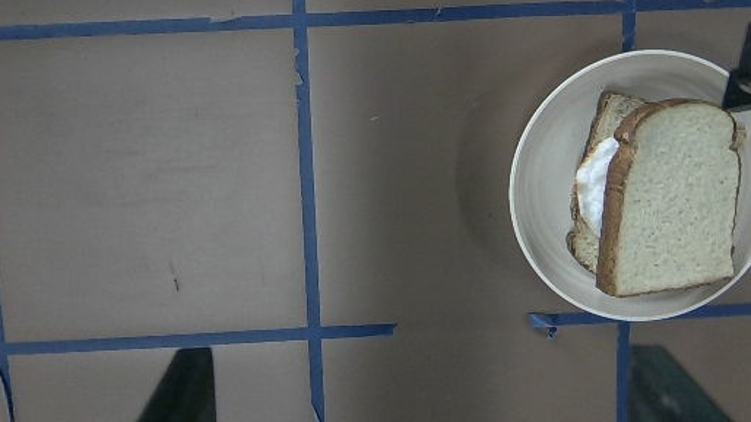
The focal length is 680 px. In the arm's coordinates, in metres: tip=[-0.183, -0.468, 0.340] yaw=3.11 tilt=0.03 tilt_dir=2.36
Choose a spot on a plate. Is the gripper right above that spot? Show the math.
Plate: at (655, 75)
Where the gripper would land: (368, 138)
Error right in the image ≈ 0.210 m
Error up in the image ≈ 0.046 m
Image right, in the arm's axes = (cos(yaw), sin(yaw)) = (cos(3.11), sin(3.11)) = (-1.000, 0.032)
Image up, in the arm's axes = (-sin(yaw), cos(yaw)) = (-0.032, -1.000)
Move = error right * image right + error up * image up = 0.210 * (-1.000, 0.032) + 0.046 * (-0.032, -1.000) = (-0.211, -0.039) m
New position = tip + move = (-0.183, -0.468) + (-0.211, -0.039) = (-0.394, -0.507) m
Distance to move = sqrt((-0.211)^2 + (-0.039)^2) = 0.215 m
Lined up (within 0.02 m)? 0.215 >= 0.02, so no
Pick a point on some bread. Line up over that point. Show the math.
Bread: at (674, 170)
Where the gripper would land: (368, 138)
Error right in the image ≈ 0.210 m
Error up in the image ≈ -0.018 m
Image right, in the arm's axes = (cos(yaw), sin(yaw)) = (cos(3.11), sin(3.11)) = (-1.000, 0.032)
Image up, in the arm's axes = (-sin(yaw), cos(yaw)) = (-0.032, -1.000)
Move = error right * image right + error up * image up = 0.210 * (-1.000, 0.032) + (-0.018) * (-0.032, -1.000) = (-0.209, 0.025) m
New position = tip + move = (-0.183, -0.468) + (-0.209, 0.025) = (-0.392, -0.443) m
Distance to move = sqrt((-0.209)^2 + 0.025^2) = 0.210 m
Lined up already (within 0.02 m)? 0.210 >= 0.02, so no
